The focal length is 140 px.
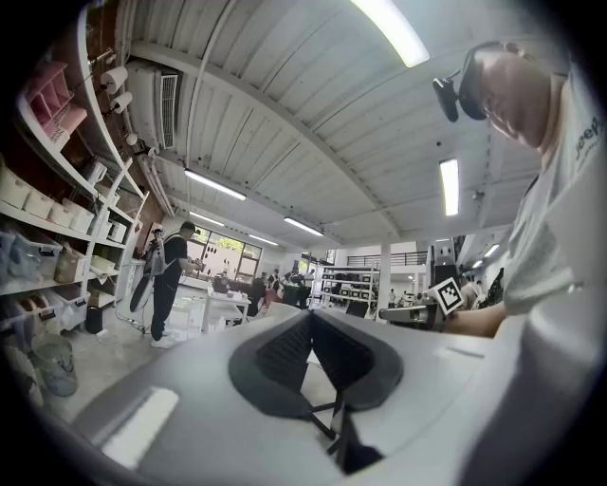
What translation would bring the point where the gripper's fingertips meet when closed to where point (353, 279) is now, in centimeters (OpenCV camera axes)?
(130.3, 105.8, 369.0)

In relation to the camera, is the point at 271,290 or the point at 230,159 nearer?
the point at 230,159

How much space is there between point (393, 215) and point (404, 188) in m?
0.959

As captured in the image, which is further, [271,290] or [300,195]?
[271,290]

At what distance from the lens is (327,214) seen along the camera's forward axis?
3445mm

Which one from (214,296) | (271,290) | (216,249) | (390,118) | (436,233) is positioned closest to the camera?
(390,118)

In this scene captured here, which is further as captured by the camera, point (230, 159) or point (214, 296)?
point (230, 159)

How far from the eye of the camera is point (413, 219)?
2.832 m

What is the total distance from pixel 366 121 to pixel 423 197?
1814 millimetres

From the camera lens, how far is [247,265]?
530.4 centimetres

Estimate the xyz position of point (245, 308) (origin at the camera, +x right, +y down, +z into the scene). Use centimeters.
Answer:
(-89.0, 98.5, 184.2)

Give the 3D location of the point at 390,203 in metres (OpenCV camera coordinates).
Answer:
(1.661, -0.727, 2.535)

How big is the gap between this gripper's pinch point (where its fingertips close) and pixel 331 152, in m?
2.012

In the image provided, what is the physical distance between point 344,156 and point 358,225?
2256 millimetres

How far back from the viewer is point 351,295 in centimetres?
366.2

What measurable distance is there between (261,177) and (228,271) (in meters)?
4.154

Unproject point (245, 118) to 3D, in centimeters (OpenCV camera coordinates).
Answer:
(-77.2, -153.3, 136.9)

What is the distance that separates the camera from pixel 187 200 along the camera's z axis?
3.487 m

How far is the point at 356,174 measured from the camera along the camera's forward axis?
2041 millimetres

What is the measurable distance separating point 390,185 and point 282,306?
2501mm

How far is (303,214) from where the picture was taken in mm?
3673

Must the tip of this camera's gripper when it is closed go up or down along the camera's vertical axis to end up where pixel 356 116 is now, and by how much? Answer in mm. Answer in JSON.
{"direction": "up", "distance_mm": 1405}

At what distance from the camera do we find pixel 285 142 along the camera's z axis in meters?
1.722

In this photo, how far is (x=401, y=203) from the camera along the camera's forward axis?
7.983 feet

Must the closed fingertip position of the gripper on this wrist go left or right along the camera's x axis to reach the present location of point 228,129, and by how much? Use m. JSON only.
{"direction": "left", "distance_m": 1.100}

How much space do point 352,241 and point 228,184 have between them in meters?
4.005

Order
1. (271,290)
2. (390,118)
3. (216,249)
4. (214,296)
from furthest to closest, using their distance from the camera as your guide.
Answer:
(216,249), (271,290), (214,296), (390,118)
